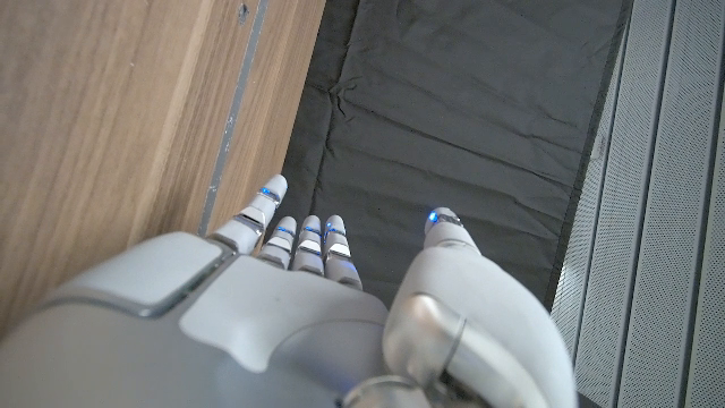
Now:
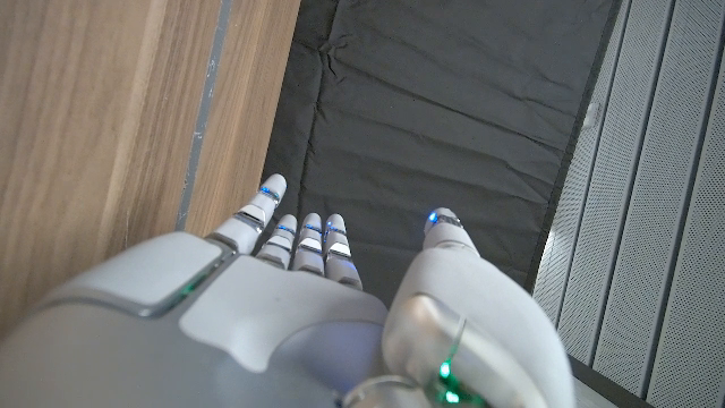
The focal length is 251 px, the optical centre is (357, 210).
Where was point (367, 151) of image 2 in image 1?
[375, 187]
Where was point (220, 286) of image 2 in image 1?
on the gripper
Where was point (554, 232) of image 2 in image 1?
[566, 267]
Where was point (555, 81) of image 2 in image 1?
[559, 119]
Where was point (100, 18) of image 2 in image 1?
[130, 101]
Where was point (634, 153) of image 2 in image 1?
[642, 186]
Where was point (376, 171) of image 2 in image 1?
[384, 207]
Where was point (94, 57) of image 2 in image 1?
[121, 137]
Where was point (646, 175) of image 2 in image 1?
[656, 208]
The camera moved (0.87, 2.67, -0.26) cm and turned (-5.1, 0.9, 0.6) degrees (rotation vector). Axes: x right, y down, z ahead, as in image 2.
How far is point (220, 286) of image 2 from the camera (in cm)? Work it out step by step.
Match in image 1: it moves with the camera, so can't triangulate
Depth by eye ≈ 6.4 cm
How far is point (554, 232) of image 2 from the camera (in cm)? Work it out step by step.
Match in image 1: (566, 267)
Lens distortion: small
Without the rotation = (566, 267) rotated by (5.1, -0.9, -0.6) degrees = (557, 241)
Shift in y = 241 − 232 = 9 px, too small to triangulate
Depth by eye ≈ 148.8 cm
